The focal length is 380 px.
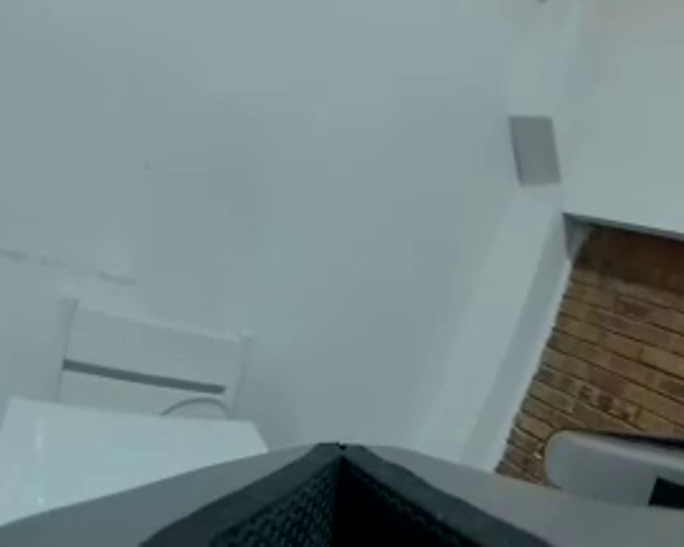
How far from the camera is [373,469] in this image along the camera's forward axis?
9.3 centimetres

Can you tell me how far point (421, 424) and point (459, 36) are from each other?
3.676ft

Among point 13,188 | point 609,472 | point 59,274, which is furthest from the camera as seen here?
point 59,274

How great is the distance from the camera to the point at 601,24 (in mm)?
1017

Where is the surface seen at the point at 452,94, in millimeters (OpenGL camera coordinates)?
(281, 452, -895)

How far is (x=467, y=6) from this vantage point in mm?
854

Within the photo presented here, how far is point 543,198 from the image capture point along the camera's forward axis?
1.077m

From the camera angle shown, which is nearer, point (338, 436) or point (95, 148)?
point (95, 148)

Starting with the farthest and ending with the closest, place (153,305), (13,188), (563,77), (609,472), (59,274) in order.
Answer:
1. (563,77)
2. (153,305)
3. (59,274)
4. (13,188)
5. (609,472)

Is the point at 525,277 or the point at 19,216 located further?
the point at 525,277

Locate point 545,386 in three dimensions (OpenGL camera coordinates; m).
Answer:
(0.650, -0.363, -1.123)

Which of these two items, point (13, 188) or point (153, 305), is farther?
point (153, 305)

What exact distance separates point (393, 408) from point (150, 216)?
2.676 ft

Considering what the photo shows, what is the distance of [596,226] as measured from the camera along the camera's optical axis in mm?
1111

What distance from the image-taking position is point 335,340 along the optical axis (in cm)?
88.1

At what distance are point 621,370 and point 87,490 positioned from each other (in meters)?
1.262

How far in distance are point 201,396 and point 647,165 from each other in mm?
1260

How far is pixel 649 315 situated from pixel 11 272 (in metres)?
1.482

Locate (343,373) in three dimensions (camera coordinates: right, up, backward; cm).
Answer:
(0.4, -24.5, -91.9)

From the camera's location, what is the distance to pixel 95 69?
0.490m

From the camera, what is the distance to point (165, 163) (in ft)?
1.946

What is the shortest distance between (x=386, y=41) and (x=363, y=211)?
38.3 centimetres

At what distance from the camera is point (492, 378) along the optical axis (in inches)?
42.29
